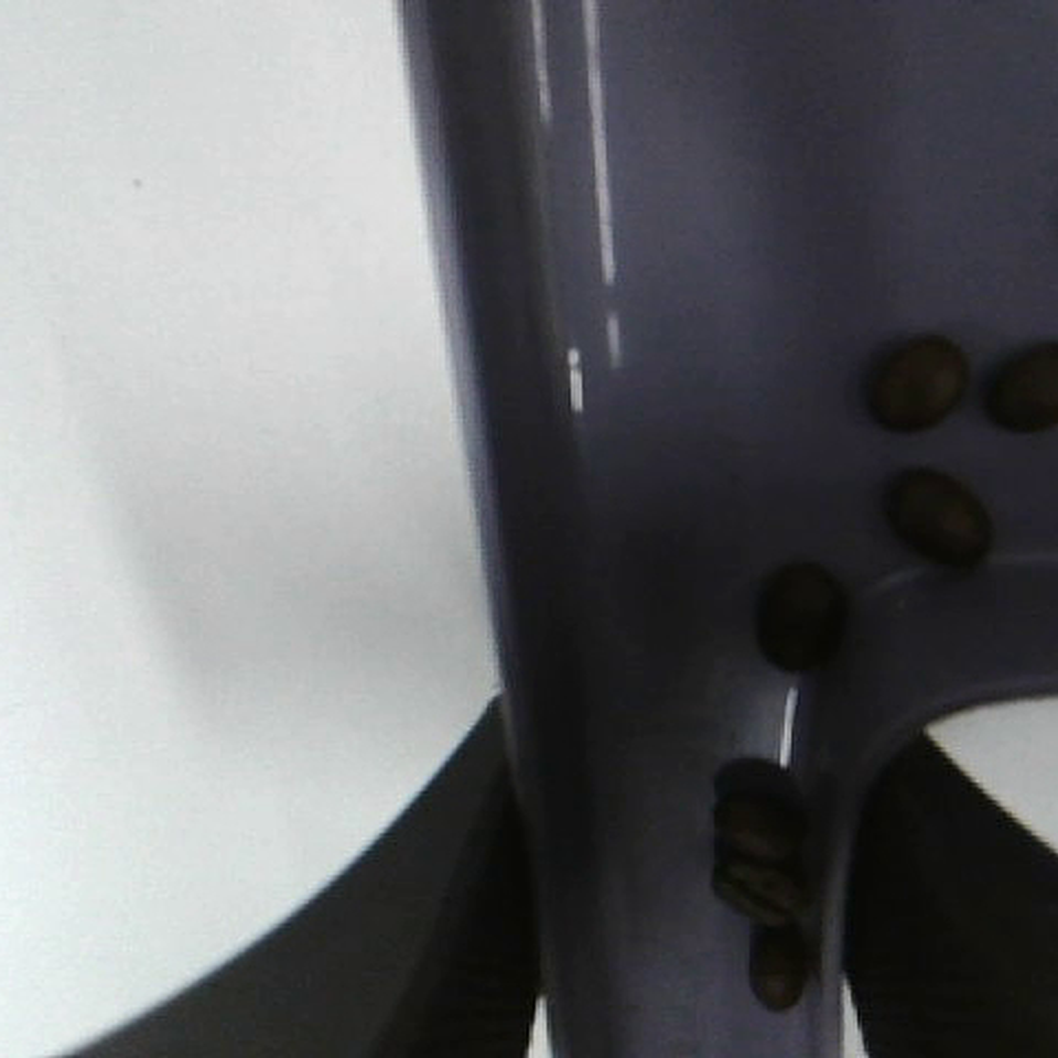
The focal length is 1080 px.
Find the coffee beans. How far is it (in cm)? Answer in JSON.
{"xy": [931, 386], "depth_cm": 11.1}
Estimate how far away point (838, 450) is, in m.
0.118
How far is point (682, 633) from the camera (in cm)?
12.4
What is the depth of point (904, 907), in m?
0.093
